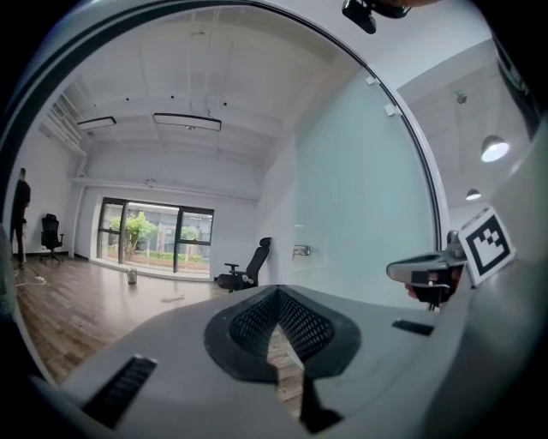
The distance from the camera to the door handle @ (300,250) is 95cm.
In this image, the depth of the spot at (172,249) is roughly 284cm.
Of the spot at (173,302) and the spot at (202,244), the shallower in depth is the spot at (173,302).
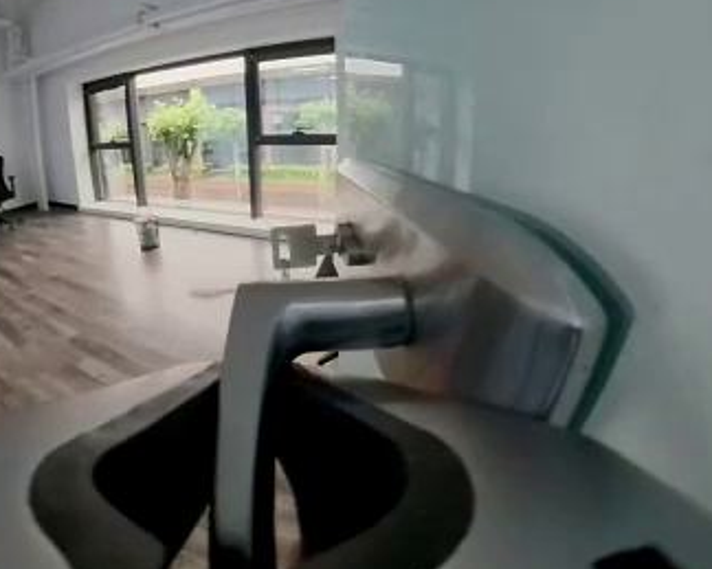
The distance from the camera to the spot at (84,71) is 263cm.
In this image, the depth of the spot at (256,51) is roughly 251cm.
